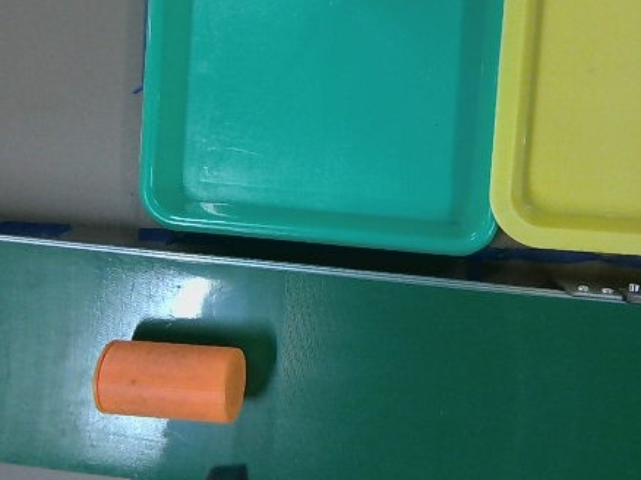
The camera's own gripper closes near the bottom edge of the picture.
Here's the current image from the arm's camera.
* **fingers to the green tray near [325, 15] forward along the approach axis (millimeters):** 342
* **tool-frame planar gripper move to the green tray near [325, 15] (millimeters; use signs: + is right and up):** (-66, +174)
